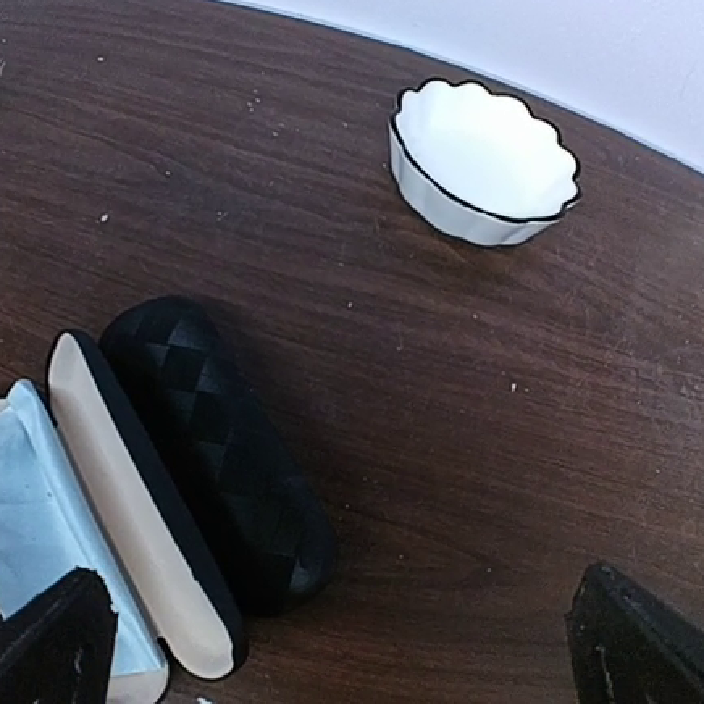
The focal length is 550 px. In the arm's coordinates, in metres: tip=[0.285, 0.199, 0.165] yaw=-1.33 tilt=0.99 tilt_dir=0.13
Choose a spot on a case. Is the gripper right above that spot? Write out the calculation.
Case: pixel (86, 498)
Going straight down, the gripper lands at: (290, 614)
Gap right in the image ~ -0.092 m
Gap up in the image ~ 0.044 m
Image right, in the arm's axes = (cos(yaw), sin(yaw)) = (cos(-1.33), sin(-1.33)) = (0.238, -0.971)
Image up, in the arm's axes = (-sin(yaw), cos(yaw)) = (0.971, 0.238)
Move = gap right * image right + gap up * image up = -0.092 * (0.238, -0.971) + 0.044 * (0.971, 0.238) = (0.021, 0.100) m
New position = tip + move = (0.285, 0.199) + (0.021, 0.100) = (0.306, 0.299) m
Length of the move = sqrt(0.021**2 + 0.100**2) = 0.102 m
Lined up (within 0.02 m)? 0.102 >= 0.02, so no
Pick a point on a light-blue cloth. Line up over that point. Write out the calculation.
Light-blue cloth: pixel (28, 511)
Going straight down, the gripper lands at: (290, 614)
Gap right in the image ~ -0.120 m
Gap up in the image ~ 0.035 m
Image right, in the arm's axes = (cos(yaw), sin(yaw)) = (cos(-1.33), sin(-1.33)) = (0.238, -0.971)
Image up, in the arm's axes = (-sin(yaw), cos(yaw)) = (0.971, 0.238)
Move = gap right * image right + gap up * image up = -0.120 * (0.238, -0.971) + 0.035 * (0.971, 0.238) = (0.005, 0.125) m
New position = tip + move = (0.285, 0.199) + (0.005, 0.125) = (0.290, 0.324) m
Length of the move = sqrt(0.005**2 + 0.125**2) = 0.125 m
Already lined up (within 0.02 m)? 0.125 >= 0.02, so no
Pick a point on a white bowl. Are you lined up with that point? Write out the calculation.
White bowl: pixel (483, 170)
Going straight down, the gripper lands at: (290, 614)
Gap right in the image ~ 0.132 m
Gap up in the image ~ 0.288 m
Image right, in the arm's axes = (cos(yaw), sin(yaw)) = (cos(-1.33), sin(-1.33)) = (0.238, -0.971)
Image up, in the arm's axes = (-sin(yaw), cos(yaw)) = (0.971, 0.238)
Move = gap right * image right + gap up * image up = 0.132 * (0.238, -0.971) + 0.288 * (0.971, 0.238) = (0.311, -0.060) m
New position = tip + move = (0.285, 0.199) + (0.311, -0.060) = (0.596, 0.139) m
Length of the move = sqrt(0.311**2 + (-0.060)**2) = 0.317 m
Lined up (within 0.02 m)? 0.317 >= 0.02, so no
